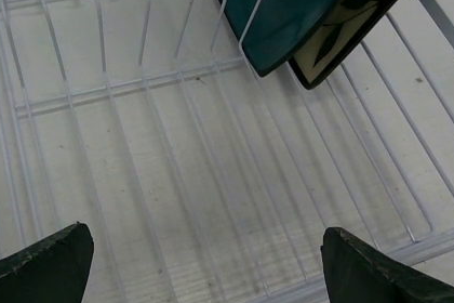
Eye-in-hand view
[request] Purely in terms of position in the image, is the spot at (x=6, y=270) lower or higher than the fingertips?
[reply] lower
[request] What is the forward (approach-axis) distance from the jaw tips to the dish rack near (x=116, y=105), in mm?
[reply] 186
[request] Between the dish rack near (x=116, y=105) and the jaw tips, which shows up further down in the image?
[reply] the jaw tips
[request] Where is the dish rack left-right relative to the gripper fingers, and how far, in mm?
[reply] 80 to the left
